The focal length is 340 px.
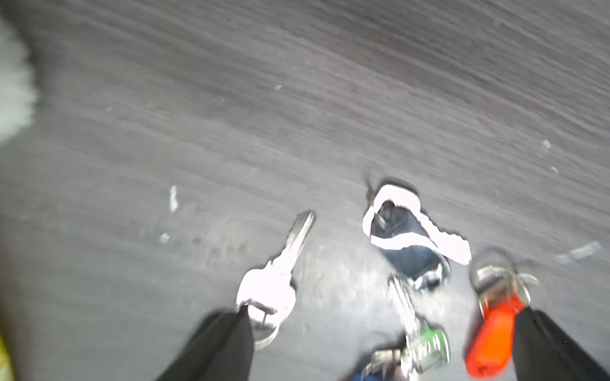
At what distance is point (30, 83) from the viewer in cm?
13.8

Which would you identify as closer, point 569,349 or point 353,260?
point 569,349

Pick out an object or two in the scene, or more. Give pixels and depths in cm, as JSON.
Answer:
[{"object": "red tag", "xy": [493, 344], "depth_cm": 16.2}, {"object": "bare silver key", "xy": [274, 274], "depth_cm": 16.4}]

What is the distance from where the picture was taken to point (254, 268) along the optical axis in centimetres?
16.6

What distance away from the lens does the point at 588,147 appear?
0.422 feet

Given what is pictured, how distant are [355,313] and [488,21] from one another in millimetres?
136

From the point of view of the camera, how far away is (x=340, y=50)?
0.128 meters

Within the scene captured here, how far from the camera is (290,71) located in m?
0.133

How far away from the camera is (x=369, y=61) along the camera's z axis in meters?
0.128

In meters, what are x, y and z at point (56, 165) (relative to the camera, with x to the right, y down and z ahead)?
(-0.095, -0.011, 0.158)

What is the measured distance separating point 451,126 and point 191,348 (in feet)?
0.367

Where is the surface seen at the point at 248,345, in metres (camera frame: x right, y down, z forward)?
(-0.014, 0.040, 0.108)

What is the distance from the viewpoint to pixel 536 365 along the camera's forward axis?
0.079 meters

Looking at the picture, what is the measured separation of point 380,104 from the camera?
5.25 inches

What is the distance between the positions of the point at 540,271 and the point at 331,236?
0.336ft

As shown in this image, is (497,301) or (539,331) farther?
(497,301)

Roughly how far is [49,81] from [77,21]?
0.97 inches

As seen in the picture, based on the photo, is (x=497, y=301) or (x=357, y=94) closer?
(x=357, y=94)
